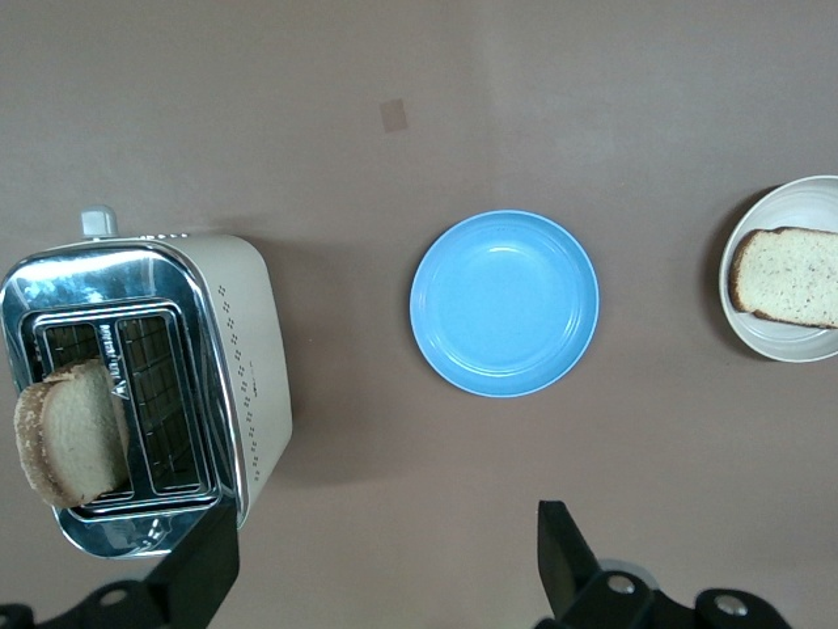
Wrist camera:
Query: In the camera image, which side of the toaster at (176,308), left or right, is the one farther from the gripper?
Result: Left
Query: A curtain is lowered over the photo from its top edge. Which of the pale bread slice at (71,431) or the toaster at (176,308) gets covered first?
Result: The toaster
Query: Measured horizontally, which side edge of the photo is a shorter distance from the toaster at (176,308): left or right?
Result: Left
Query: Ranking the objects by how close they appear to the image's bottom edge, closest first, does the toaster at (176,308) rank above the pale bread slice at (71,431)?
Result: No
